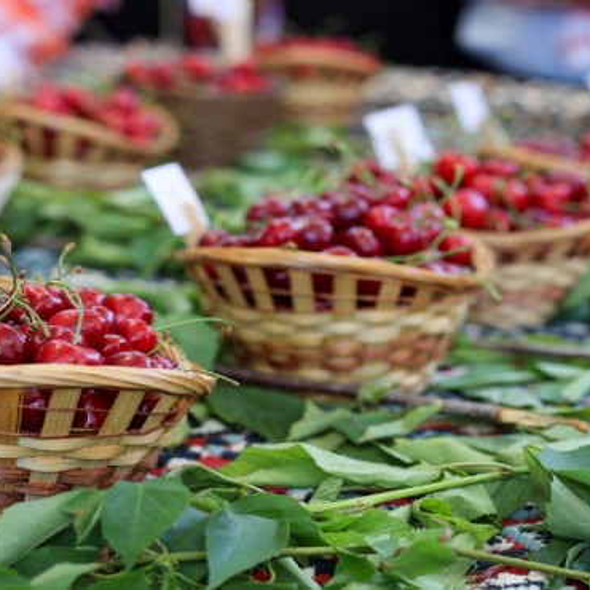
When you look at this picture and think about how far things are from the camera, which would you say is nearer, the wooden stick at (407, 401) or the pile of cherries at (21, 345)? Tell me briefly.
The pile of cherries, it seems.
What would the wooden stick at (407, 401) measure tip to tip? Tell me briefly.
Roughly 11.4 inches.
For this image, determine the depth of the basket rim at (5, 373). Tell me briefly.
40.1 inches or so.
